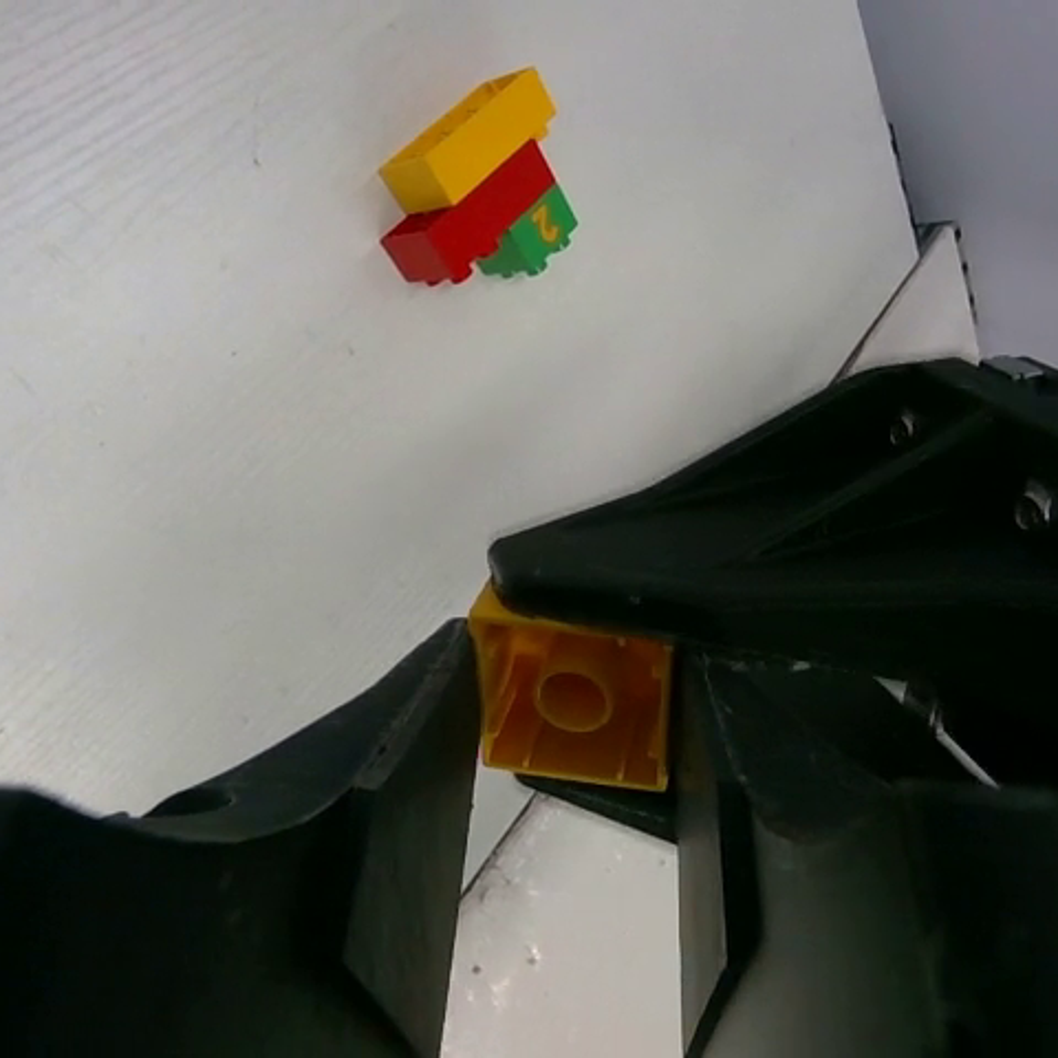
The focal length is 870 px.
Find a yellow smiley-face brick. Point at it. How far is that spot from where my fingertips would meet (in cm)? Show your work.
Where the fingertips would meet: at (567, 640), depth ≈ 14.9 cm
Yellow smiley-face brick: at (508, 111), depth ≈ 30.9 cm
Forward = object depth - fingertip depth = 30.9 - 14.9 = 16.0 cm
Right of the fingertips ≈ -2.8 cm
Down from the fingertips ≈ -17.2 cm
Straight-line distance = sqrt(forward^2 + right^2 + down^2) = sqrt(16.0^2 + (-2.8)^2 + (-17.2)^2) = 23.7 cm
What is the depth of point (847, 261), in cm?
54.4
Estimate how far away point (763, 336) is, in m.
0.49
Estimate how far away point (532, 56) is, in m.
0.35
